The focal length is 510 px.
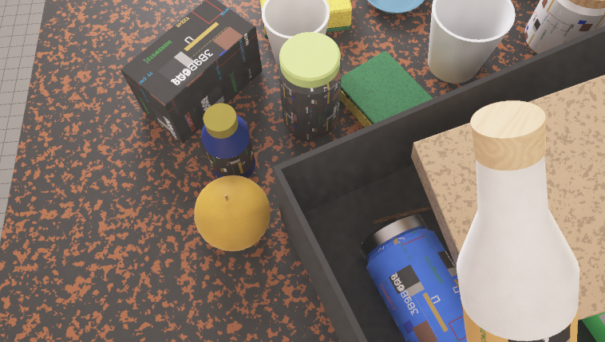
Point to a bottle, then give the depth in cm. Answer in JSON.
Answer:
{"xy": [516, 246], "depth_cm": 24.3}

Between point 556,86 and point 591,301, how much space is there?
0.839 feet

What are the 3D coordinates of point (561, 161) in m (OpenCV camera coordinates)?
(0.192, -0.007, 0.384)

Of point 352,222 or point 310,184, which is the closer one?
point 310,184

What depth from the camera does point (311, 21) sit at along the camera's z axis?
569mm

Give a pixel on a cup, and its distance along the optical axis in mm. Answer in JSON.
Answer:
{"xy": [469, 21], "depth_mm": 578}

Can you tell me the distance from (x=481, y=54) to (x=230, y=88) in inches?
10.57

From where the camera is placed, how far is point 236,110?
578 millimetres

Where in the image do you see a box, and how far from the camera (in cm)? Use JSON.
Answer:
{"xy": [195, 67], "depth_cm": 51.0}

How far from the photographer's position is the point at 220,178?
47.9 centimetres

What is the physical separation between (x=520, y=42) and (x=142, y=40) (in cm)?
45.5

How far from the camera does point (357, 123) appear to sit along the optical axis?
0.57 meters

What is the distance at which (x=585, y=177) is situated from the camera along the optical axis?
1.243 ft

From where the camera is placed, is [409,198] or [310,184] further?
[409,198]

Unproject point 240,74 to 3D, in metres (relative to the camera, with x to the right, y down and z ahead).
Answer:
(-0.069, -0.107, 0.566)

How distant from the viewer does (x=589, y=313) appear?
35.6 cm

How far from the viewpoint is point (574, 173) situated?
0.38 metres

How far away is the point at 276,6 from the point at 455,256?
12.59 inches

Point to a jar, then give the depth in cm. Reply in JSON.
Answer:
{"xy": [310, 84], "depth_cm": 46.8}

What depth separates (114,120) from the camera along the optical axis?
576 mm
